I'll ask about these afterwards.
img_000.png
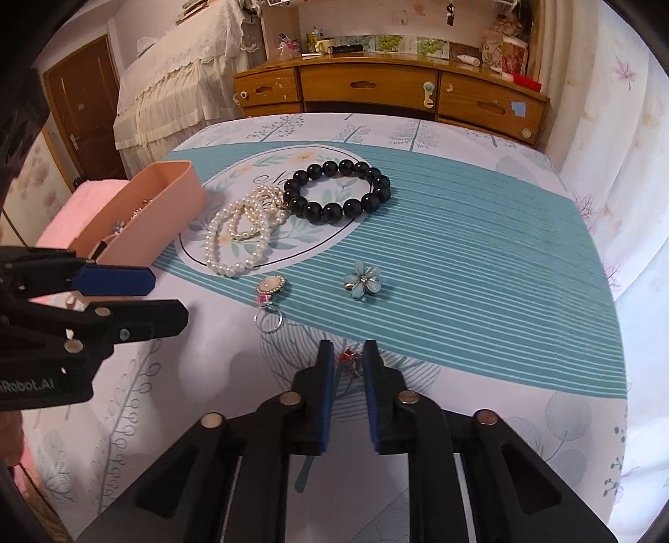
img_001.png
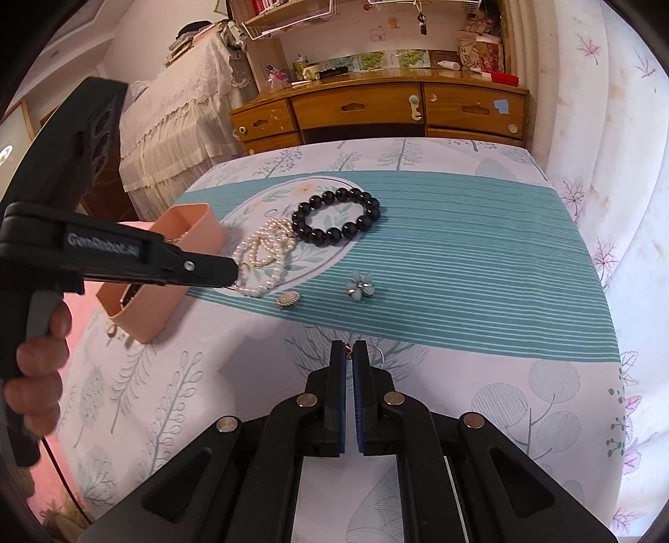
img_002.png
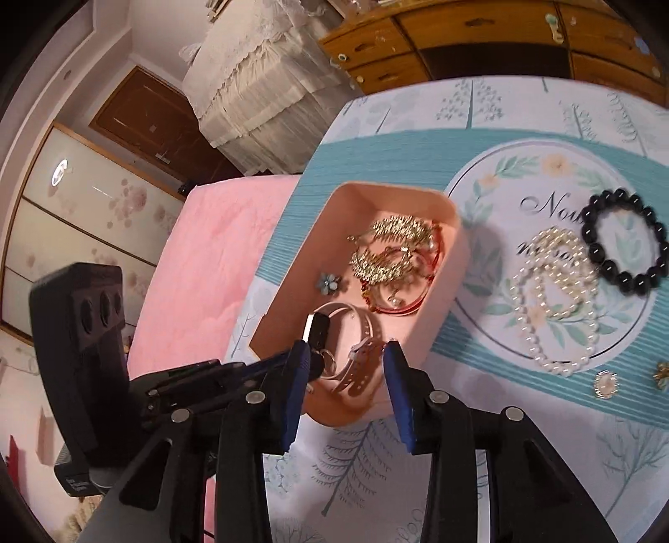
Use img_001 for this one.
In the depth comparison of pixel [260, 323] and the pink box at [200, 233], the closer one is pixel [260, 323].
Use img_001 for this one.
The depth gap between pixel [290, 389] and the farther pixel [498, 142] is 47.2 cm.
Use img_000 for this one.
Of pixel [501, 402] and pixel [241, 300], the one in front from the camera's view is pixel [501, 402].
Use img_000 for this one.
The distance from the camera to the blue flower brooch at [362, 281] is 15.0 cm.
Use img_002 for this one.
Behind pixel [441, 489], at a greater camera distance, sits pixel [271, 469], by 17.5 cm.
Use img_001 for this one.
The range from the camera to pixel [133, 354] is 20.2 cm.
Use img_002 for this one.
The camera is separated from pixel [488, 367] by 14.6 cm.
